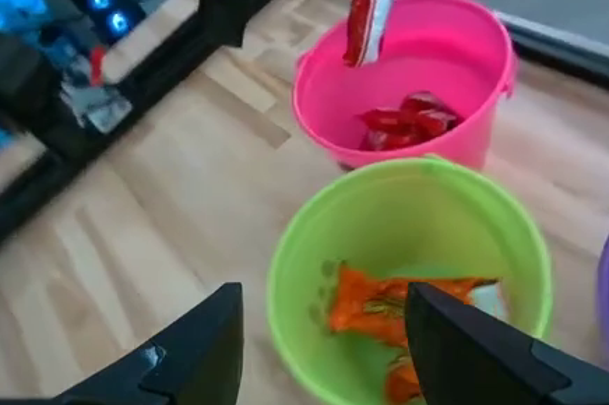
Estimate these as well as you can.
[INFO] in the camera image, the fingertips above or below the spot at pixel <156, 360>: above
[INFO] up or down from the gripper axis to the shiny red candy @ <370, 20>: up
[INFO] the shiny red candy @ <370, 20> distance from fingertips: 224 millimetres
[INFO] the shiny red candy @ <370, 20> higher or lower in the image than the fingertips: higher
